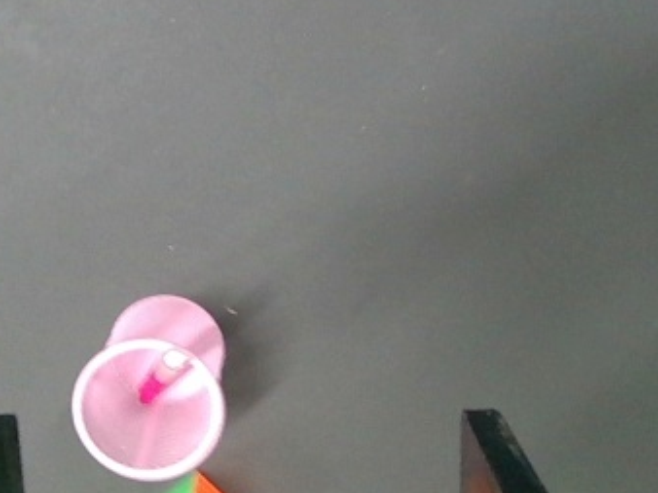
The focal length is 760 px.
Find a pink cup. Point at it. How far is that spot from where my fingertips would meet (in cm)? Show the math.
Where the fingertips would meet: pixel (242, 459), depth ~ 16.4 cm
Pink cup: pixel (148, 398), depth ~ 52.2 cm
Ahead = object depth - fingertip depth = 52.2 - 16.4 = 35.8 cm
Right of the fingertips ~ -8.8 cm
Down from the fingertips ~ 9.3 cm
Straight-line distance = sqrt(ahead**2 + right**2 + down**2) = sqrt(35.8**2 + (-8.8)**2 + 9.3**2) = 38.0 cm
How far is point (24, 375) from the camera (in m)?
0.545
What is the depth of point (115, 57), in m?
0.513
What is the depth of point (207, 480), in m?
0.563
